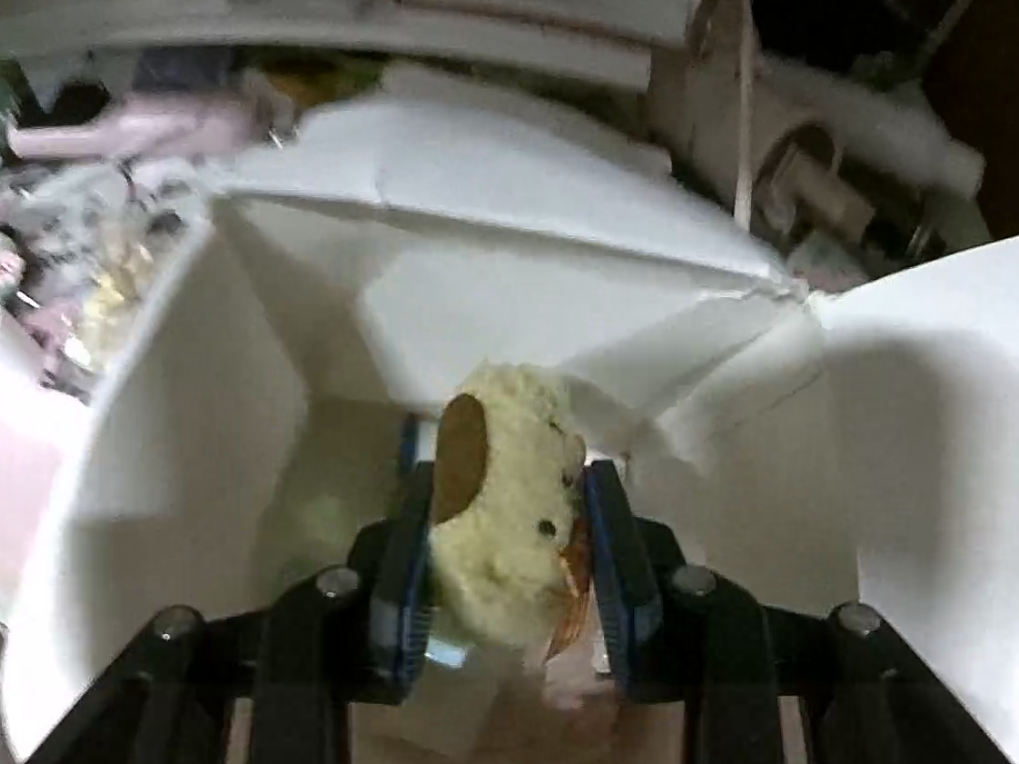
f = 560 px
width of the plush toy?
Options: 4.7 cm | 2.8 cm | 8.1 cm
2.8 cm
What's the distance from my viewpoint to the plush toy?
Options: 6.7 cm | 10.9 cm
10.9 cm
